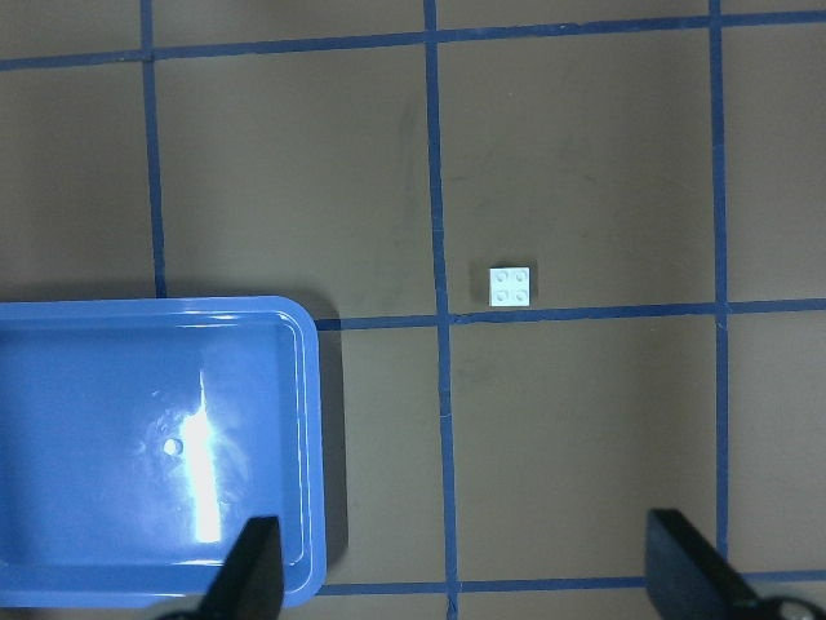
Is the gripper more to the left than the tray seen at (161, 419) is?
=> No
How much approach distance remains between the fingertips and the tray in cm?
=> About 36.4 centimetres, forward only.
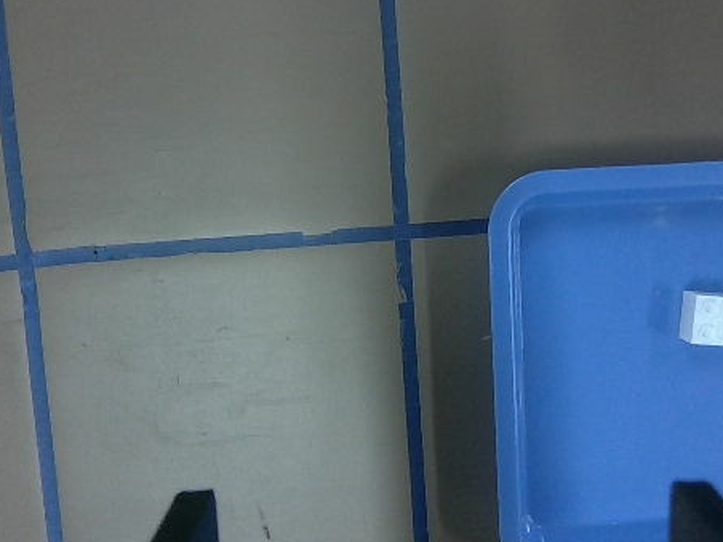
Is the gripper more to the left than the tray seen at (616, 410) is?
=> Yes
How much approach distance remains between the fingertips and the tray in cm?
=> About 32.7 centimetres, forward only.
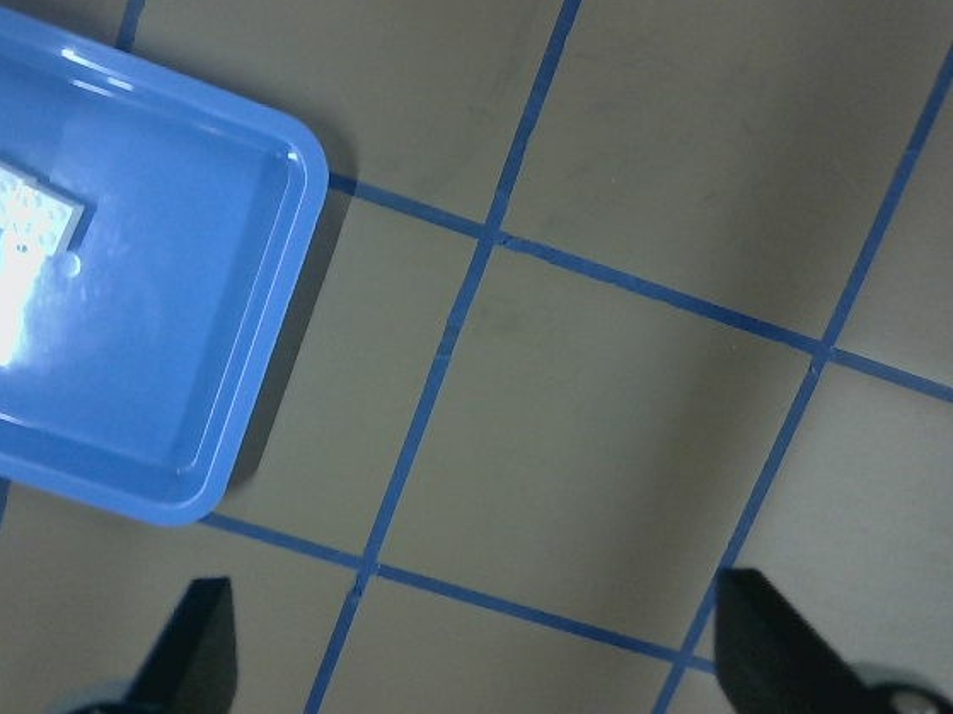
Is the gripper more to the left than the tray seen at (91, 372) is?
=> No
How much approach distance remains between the fingertips and the tray in cm?
=> About 34.2 centimetres, forward only.
